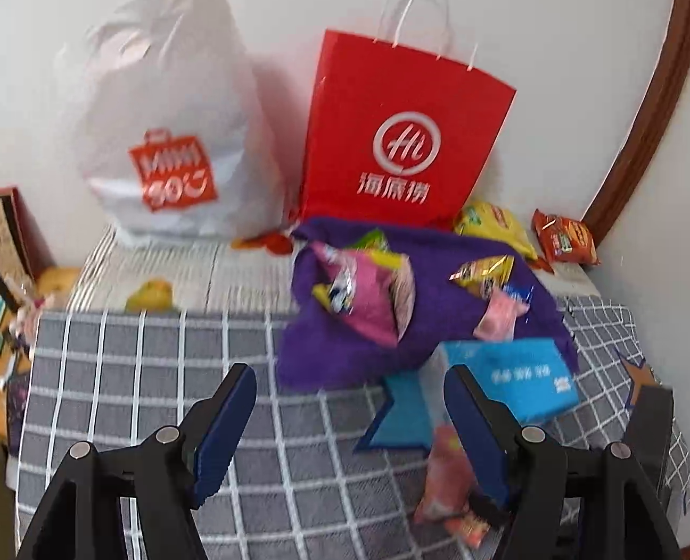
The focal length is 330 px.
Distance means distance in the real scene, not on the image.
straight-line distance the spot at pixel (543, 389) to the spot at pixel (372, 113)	13.4 inches
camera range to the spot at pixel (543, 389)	10.1 inches
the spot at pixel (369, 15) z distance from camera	12.7 inches
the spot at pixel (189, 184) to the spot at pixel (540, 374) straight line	16.1 inches
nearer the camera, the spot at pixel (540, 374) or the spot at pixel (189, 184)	the spot at pixel (540, 374)
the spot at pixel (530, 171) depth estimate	21.3 inches
